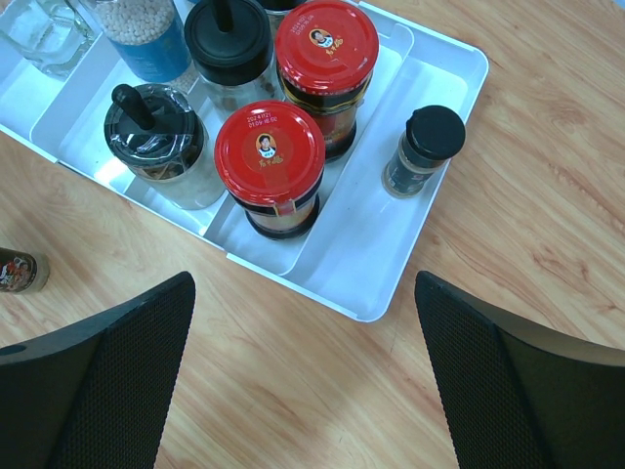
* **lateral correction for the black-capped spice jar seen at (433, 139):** right 0.087 meters
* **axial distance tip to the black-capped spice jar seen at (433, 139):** 0.136 meters
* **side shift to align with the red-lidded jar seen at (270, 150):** left 0.021 meters
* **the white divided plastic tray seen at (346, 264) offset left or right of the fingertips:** right 0.036 meters
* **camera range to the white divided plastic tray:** 0.348 meters
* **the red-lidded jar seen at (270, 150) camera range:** 0.222 meters
